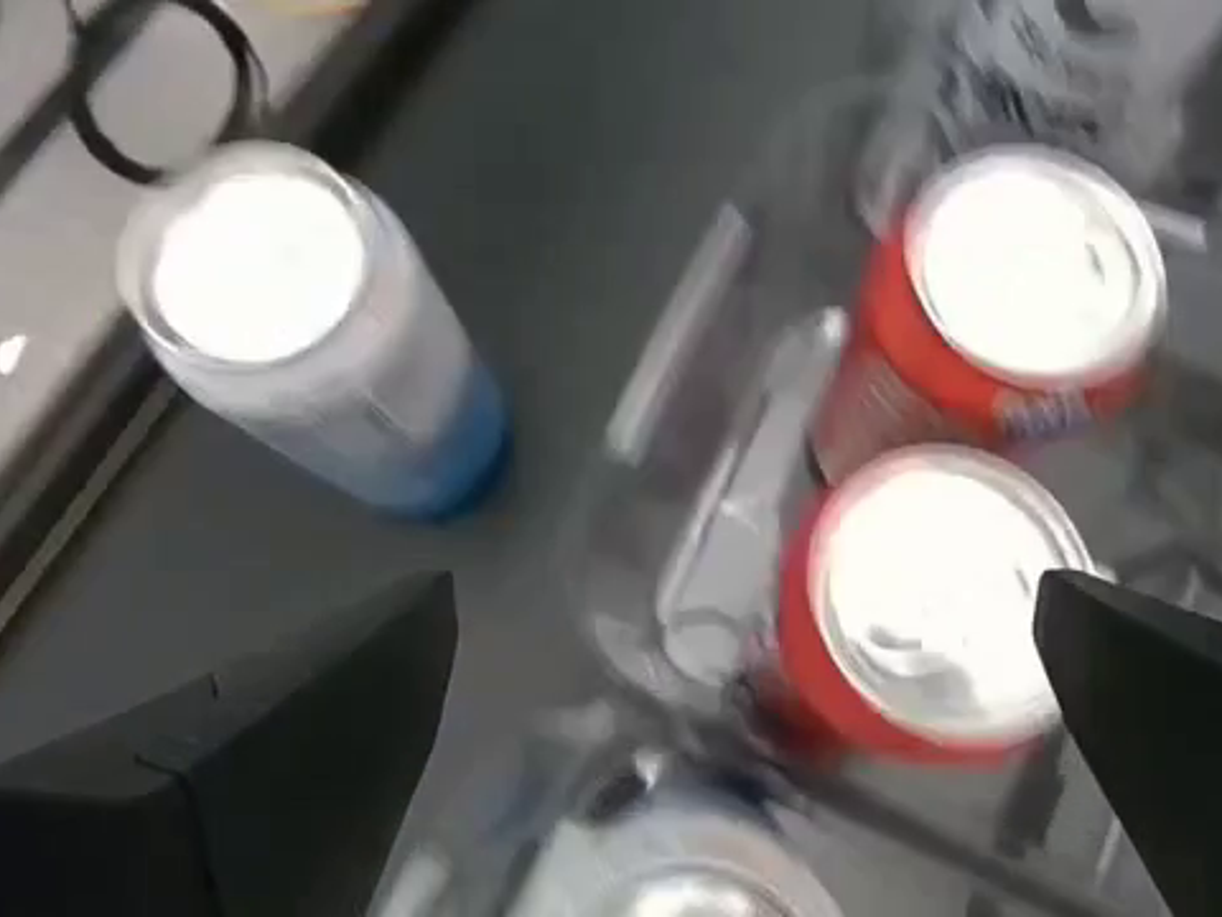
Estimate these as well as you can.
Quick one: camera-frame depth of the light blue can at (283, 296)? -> 178 mm.
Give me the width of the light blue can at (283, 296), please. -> 61 mm.
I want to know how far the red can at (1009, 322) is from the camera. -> 169 mm.
